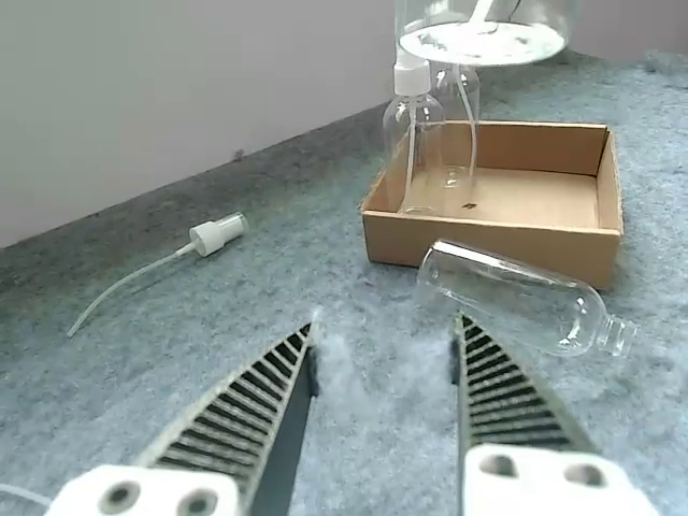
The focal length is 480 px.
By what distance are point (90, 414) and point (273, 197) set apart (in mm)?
230

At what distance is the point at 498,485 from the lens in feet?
0.243

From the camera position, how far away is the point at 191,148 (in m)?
0.472

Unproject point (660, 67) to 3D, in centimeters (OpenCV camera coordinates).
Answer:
(36.9, -22.2, 56.4)

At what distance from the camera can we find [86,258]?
1.265ft

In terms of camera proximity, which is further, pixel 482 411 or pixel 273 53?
pixel 273 53

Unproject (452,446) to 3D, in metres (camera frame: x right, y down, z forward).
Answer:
(0.050, 0.087, 0.225)

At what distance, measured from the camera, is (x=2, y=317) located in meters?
0.338

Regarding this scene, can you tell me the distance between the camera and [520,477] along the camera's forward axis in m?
0.075

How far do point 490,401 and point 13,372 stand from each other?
0.306 metres

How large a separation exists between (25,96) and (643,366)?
0.458m

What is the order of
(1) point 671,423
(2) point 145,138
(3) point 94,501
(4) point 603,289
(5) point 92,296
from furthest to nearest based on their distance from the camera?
(2) point 145,138 → (5) point 92,296 → (4) point 603,289 → (1) point 671,423 → (3) point 94,501

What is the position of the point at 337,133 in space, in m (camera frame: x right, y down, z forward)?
(-0.008, -0.134, 0.526)

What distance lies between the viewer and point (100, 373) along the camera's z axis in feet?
0.937

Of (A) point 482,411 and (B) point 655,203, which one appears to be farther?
(B) point 655,203

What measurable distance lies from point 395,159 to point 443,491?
0.215 metres

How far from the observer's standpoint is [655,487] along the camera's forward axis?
0.654 ft

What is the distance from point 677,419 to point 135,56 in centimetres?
44.9

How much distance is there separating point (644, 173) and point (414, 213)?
0.629 ft

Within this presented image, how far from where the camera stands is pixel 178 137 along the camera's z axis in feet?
1.510

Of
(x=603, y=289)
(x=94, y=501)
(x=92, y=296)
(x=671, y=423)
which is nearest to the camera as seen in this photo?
(x=94, y=501)

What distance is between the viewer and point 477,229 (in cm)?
29.2

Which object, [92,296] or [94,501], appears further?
[92,296]
